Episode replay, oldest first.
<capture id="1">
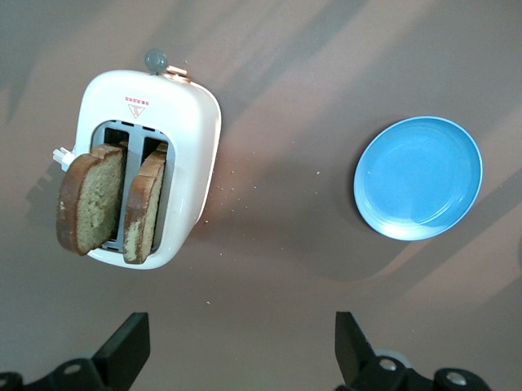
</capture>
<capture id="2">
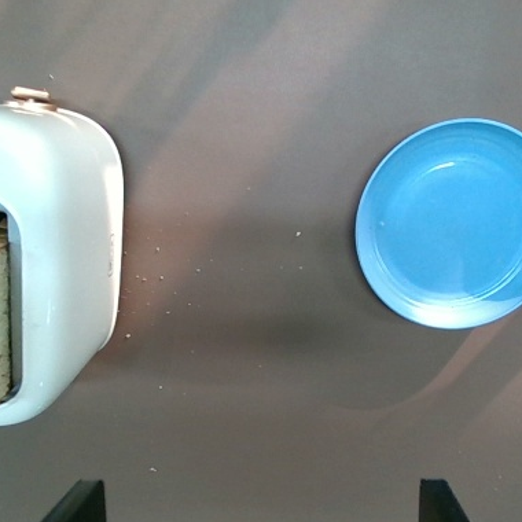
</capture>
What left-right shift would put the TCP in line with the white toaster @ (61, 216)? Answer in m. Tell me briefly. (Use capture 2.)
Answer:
0.148 m left, approximately.
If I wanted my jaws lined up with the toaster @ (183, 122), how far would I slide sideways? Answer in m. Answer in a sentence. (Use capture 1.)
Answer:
It's 0.072 m left.
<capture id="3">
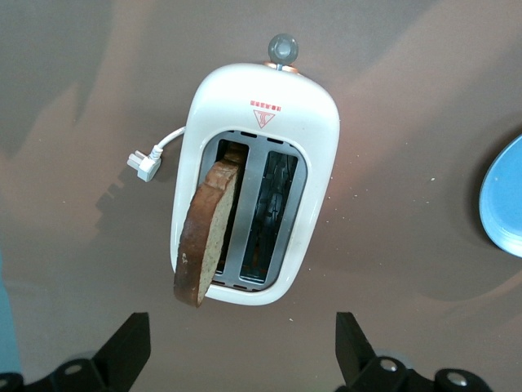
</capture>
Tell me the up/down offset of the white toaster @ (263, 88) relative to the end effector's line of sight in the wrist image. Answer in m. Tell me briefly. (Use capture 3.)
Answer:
A correction of 0.139 m up.
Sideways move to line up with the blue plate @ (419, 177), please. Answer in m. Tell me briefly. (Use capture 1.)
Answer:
Estimate: 0.259 m right.
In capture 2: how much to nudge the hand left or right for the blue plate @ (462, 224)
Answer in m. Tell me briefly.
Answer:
About 0.168 m right.
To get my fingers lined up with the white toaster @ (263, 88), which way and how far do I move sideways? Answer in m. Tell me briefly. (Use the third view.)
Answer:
Probably 0.010 m right.
